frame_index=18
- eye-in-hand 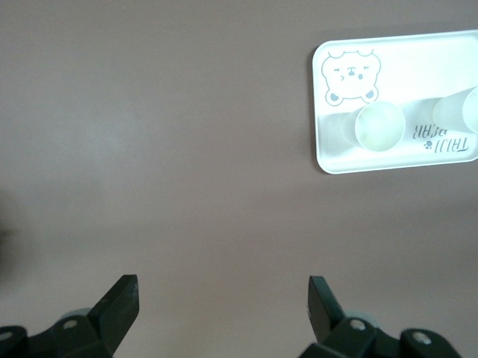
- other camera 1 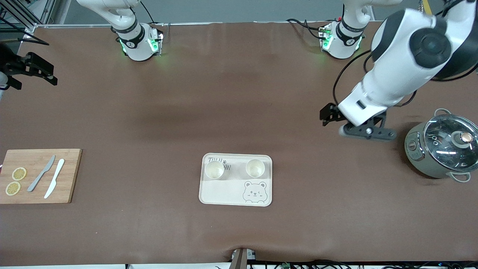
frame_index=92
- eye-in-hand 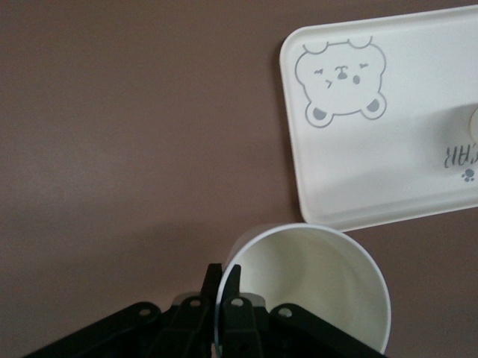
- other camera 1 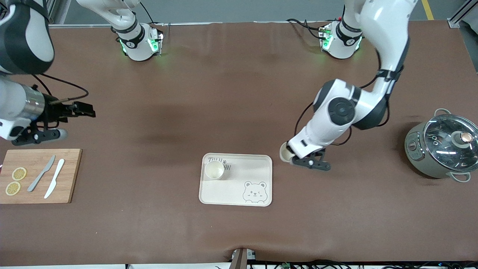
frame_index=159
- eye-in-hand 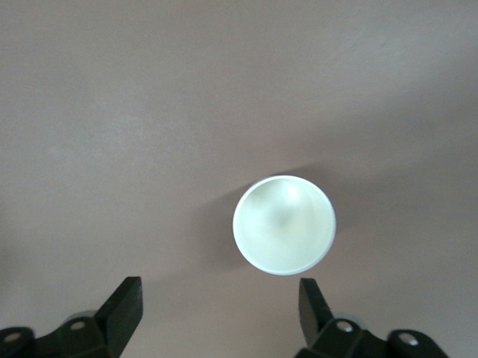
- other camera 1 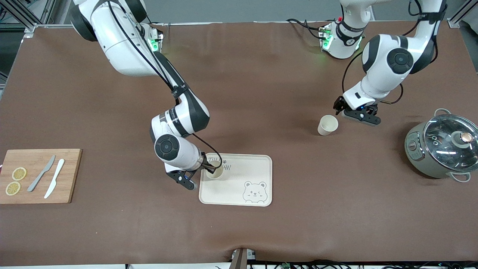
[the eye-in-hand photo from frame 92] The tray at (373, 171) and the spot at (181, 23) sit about 26.1 centimetres from each other.
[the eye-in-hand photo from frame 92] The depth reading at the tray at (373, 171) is 32.4 centimetres.
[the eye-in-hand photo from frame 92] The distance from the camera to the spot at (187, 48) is 29.9 centimetres.
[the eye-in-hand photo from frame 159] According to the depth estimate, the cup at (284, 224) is 31.4 centimetres from the camera.
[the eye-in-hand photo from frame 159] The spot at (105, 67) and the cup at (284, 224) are 23.6 centimetres apart.
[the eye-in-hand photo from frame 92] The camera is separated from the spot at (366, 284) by 15.8 centimetres.
